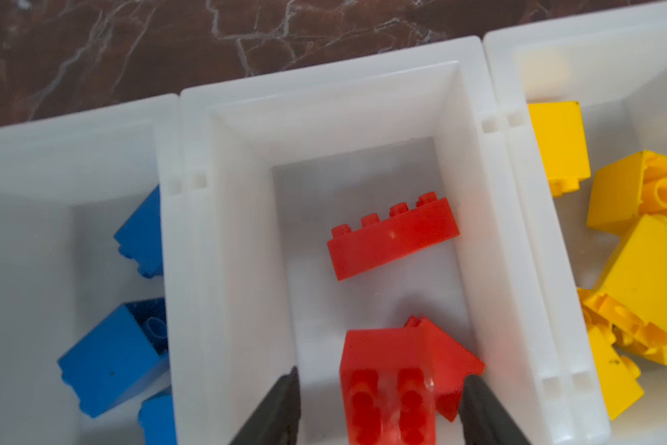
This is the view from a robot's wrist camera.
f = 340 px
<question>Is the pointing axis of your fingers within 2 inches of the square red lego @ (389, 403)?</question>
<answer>yep</answer>
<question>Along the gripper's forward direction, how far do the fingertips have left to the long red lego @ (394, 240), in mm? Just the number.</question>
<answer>80</answer>
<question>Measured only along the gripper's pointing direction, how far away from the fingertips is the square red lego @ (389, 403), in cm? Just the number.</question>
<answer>1.1</answer>
